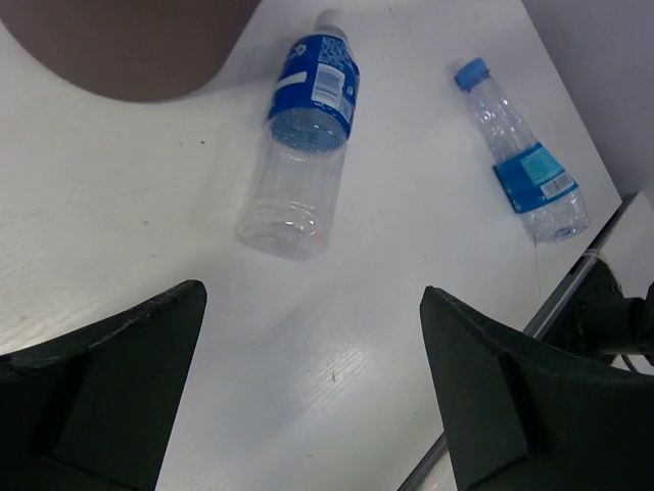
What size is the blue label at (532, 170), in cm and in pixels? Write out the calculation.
True size ≈ 6.0 cm
Edges: (523, 153), (549, 203)
Size in the image = √((549 − 523)² + (203 − 153)²) = 56 px
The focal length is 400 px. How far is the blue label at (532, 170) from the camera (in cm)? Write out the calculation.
Depth = focal length × true size / size in the image = 400 × 6.0 / 56 = 42.9 cm
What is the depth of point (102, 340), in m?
0.089
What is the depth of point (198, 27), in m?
0.234
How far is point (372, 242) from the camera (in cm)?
35.6
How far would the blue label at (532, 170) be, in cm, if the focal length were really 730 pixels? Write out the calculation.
Depth = focal length × true size / size in the image = 730 × 6.0 / 56 = 78.2 cm
